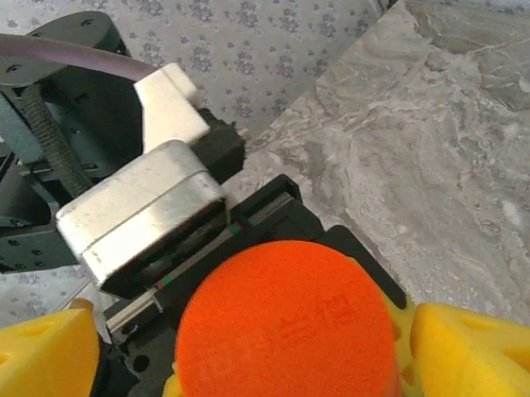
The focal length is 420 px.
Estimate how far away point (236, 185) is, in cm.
73.6
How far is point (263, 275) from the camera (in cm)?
10.1
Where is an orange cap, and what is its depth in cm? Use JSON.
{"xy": [285, 333], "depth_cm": 9.0}
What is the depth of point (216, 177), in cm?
13.0
